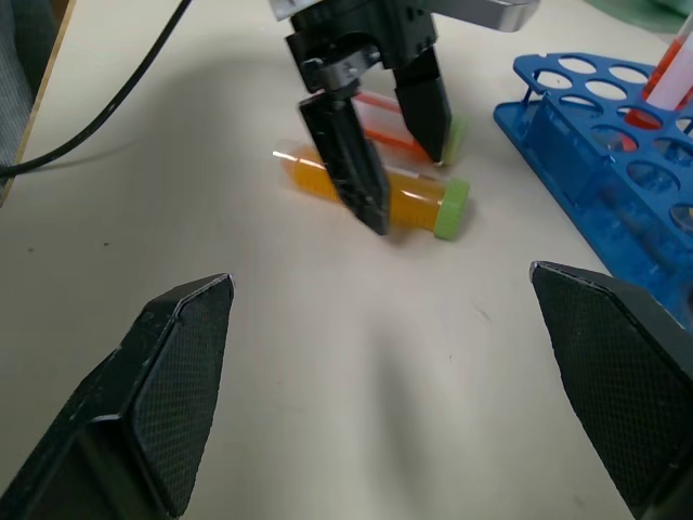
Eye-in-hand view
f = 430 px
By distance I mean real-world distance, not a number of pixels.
**How far are pixel column 369, row 18 and pixel column 642, row 431 from each other?**
6.6 inches

**Which object has the greater depth, pixel column 463, row 284 or pixel column 369, row 18?**
Pixel column 463, row 284

**Give me the depth of pixel column 207, row 286.**
3.4 inches

**How far is it from pixel column 85, row 146 over to pixel column 418, row 444?**
10.2 inches

